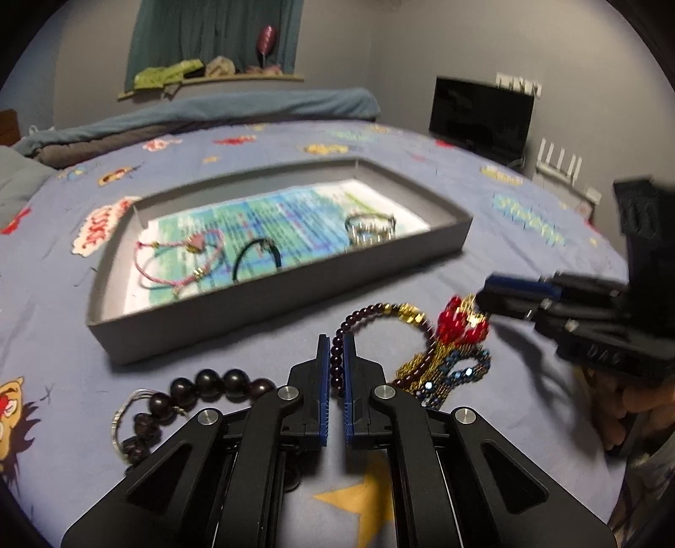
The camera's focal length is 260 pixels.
Query: depth of the spot at (406, 221)
(in cm)
Result: Relative to the camera, the spot at (406, 221) sits at a depth of 25.8 centimetres.
Query: Does the printed paper at pixel (291, 211) appear closer to the camera than the bed at pixel (485, 261) in this picture? Reply YES or NO.
Result: NO.
Query: What's the range from the camera to the grey tray at pixel (270, 311) (cm)?
Result: The grey tray at pixel (270, 311) lies at roughly 14.5 centimetres from the camera.
Query: Between the bed at pixel (485, 261) and the printed paper at pixel (291, 211), how far is it (cm)?
Result: Straight-line distance, the printed paper at pixel (291, 211) to the bed at pixel (485, 261): 19.8 centimetres.
